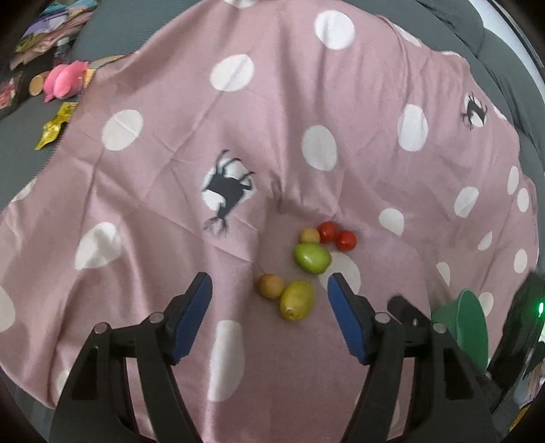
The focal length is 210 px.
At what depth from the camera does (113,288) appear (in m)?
0.145

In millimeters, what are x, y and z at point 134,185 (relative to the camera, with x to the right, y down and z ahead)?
(-173, -47, 216)

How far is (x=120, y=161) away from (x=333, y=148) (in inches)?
12.22

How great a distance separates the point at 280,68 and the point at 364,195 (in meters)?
0.241

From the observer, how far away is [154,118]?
0.238 meters

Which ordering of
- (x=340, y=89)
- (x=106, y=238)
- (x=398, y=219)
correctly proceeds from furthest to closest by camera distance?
(x=398, y=219) → (x=340, y=89) → (x=106, y=238)

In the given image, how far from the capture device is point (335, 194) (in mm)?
277

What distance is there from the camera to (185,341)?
0.070 meters

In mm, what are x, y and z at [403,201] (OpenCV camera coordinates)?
(235, -38, 322)

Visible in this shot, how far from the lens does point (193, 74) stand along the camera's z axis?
24.2cm

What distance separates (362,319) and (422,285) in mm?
280

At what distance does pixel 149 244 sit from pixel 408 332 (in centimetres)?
22.1

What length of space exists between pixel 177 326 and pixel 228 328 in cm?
9.1

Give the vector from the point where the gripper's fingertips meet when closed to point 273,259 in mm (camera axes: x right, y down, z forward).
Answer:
(1, 6, 104)

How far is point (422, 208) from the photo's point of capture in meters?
0.317

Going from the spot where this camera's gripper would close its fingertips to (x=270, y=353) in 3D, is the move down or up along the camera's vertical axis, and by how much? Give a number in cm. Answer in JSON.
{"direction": "down", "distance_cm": 8.9}

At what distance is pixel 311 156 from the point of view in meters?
0.278

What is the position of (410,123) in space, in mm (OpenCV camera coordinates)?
(207, -149, 240)

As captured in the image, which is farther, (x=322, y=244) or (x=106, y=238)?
(x=322, y=244)

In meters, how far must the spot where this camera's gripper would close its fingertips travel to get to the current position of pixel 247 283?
0.054

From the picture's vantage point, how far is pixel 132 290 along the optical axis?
151 millimetres

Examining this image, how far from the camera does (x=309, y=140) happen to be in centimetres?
27.5

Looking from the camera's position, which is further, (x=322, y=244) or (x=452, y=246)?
(x=452, y=246)

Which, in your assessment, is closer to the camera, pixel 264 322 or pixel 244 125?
pixel 264 322

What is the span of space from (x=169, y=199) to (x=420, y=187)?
385 millimetres

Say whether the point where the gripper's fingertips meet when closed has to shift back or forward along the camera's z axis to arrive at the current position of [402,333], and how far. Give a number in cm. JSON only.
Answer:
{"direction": "back", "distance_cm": 7.2}

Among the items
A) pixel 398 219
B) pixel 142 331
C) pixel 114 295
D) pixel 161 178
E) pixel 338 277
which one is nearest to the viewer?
pixel 142 331
